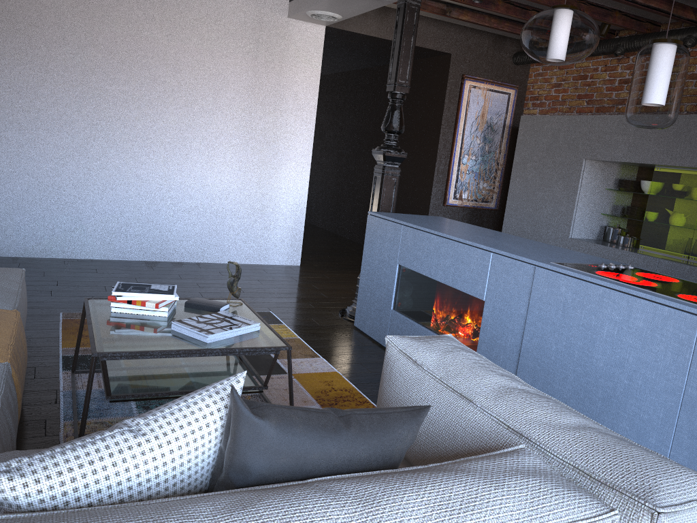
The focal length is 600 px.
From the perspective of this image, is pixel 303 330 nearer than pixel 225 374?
No

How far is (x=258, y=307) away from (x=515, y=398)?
322 centimetres

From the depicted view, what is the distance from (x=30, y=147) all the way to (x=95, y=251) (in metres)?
1.03

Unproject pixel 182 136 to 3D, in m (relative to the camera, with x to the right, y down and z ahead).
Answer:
(-1.54, -1.19, 5.59)

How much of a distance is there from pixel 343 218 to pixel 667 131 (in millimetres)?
5000

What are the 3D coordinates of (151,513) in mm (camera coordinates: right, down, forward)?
(-290, 366, 889)

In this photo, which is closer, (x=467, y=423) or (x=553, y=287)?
(x=467, y=423)

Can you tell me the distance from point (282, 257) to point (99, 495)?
5341mm

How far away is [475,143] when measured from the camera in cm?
692

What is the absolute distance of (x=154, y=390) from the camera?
7.91 feet

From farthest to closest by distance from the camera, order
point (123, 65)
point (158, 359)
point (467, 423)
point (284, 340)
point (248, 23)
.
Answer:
point (248, 23) > point (123, 65) > point (158, 359) > point (284, 340) > point (467, 423)

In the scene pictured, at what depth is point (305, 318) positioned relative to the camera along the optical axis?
4.42 meters

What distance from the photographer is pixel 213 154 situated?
18.9ft

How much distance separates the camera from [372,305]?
13.4 ft

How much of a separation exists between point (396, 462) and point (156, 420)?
1.62 ft

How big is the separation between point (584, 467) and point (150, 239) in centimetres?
505

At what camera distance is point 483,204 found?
7.15 m

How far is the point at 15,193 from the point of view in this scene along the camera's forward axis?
5.12 m

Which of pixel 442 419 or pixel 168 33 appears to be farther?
pixel 168 33

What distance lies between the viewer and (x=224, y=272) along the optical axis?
560 cm

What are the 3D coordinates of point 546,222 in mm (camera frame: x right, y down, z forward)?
(1908, -414, 5805)

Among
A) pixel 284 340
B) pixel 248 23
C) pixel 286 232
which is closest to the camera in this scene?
pixel 284 340

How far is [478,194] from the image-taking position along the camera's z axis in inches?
279
